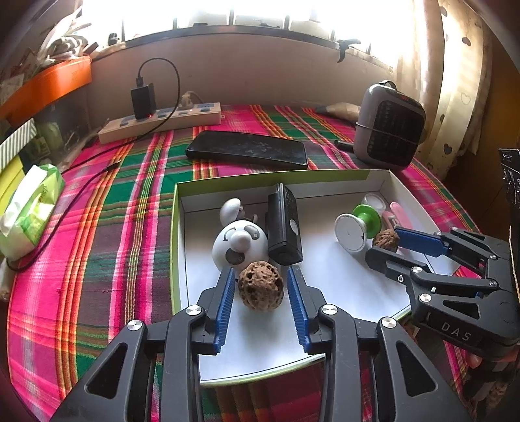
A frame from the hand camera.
Prompt: hey, quick one: if someone slid the white box lid over to the grey heater, would it be getting closer to the camera or farther from it?
Response: farther

Prompt: relative to the camera, is the power strip farther or closer than the black remote?
Response: farther

Prompt: Which direction, right or left, gets the power strip over to the black phone?
Response: right

Prompt: Which horizontal direction in the frame leads the black phone to the grey heater?
Response: right

Prompt: When the black phone is the comparison point, does the white box lid sit farther from the camera or closer to it?
Response: closer

Prompt: To get the power strip over to the black remote, would it have to go right or left in the image?
Response: right

Prompt: Which direction on screen, down or up, brings the white box lid to the black remote?
Response: up

